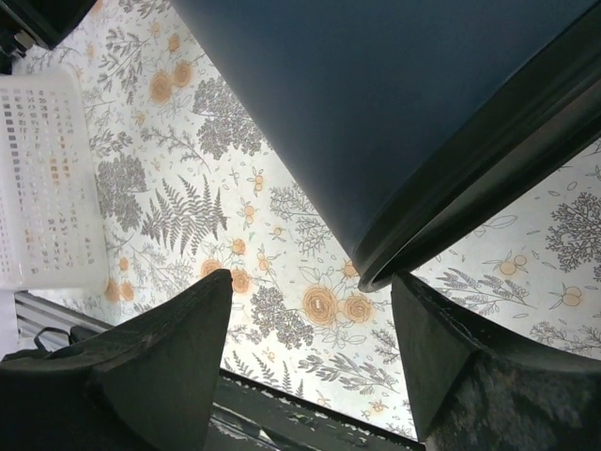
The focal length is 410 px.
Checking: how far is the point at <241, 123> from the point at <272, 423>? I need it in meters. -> 0.337
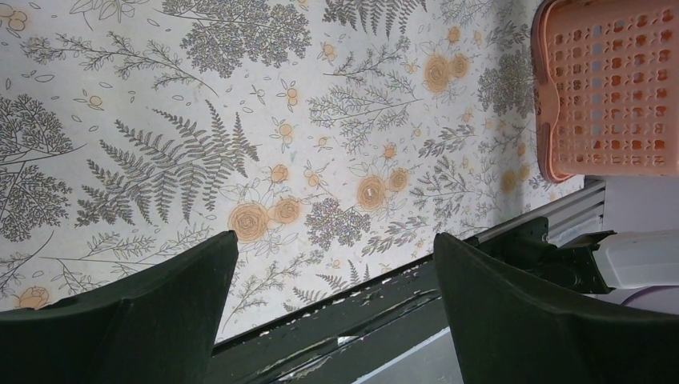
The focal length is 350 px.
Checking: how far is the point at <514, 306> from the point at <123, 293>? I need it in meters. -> 0.093
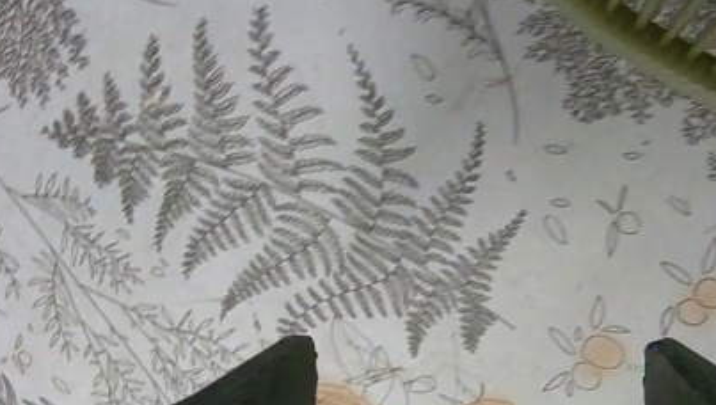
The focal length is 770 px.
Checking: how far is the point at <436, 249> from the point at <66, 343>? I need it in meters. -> 0.146
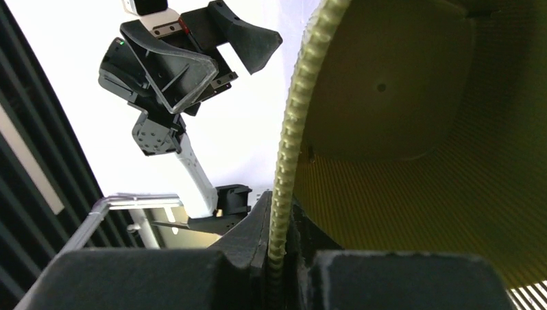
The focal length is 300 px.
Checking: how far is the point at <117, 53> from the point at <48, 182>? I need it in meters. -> 2.635
